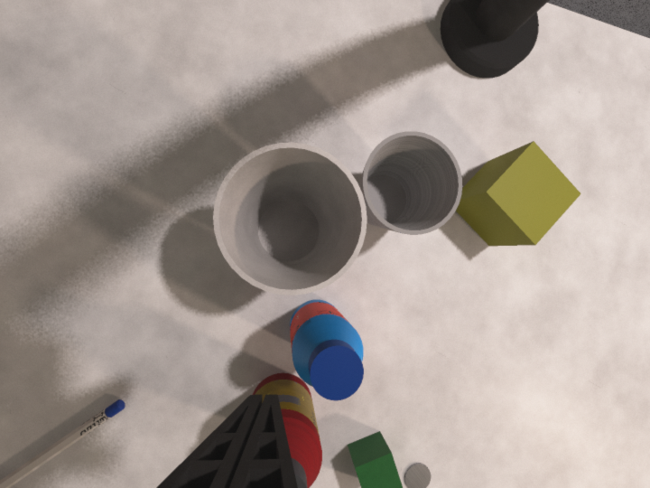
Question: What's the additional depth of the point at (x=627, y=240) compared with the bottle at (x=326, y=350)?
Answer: About 15.6 centimeters.

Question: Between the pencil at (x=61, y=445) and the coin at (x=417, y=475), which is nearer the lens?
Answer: The pencil.

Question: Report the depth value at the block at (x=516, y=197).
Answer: About 25.6 centimeters.

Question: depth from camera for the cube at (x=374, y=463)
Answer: About 26.3 centimeters.

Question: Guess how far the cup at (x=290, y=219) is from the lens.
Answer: About 28.7 centimeters.

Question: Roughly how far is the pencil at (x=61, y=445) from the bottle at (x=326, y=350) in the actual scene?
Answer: About 24.3 centimeters.

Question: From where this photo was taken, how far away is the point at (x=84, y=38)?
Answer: About 27.2 centimeters.

